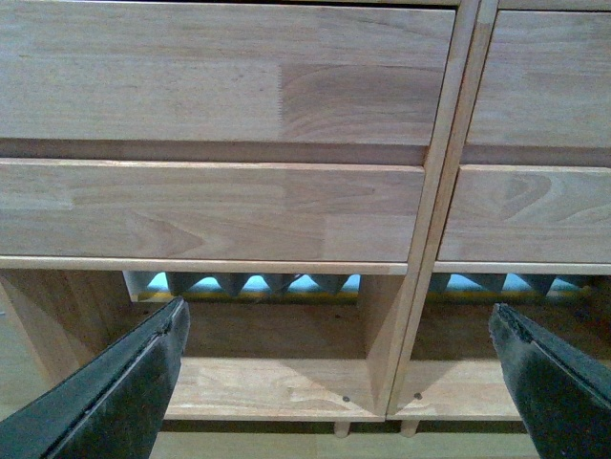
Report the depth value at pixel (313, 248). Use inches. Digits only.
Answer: 19.1
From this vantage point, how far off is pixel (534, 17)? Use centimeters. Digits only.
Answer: 34.8
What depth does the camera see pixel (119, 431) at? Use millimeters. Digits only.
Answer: 72
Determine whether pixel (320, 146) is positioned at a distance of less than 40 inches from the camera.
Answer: yes
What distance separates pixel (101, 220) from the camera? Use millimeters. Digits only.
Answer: 461
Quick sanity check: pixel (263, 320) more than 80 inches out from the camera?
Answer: no
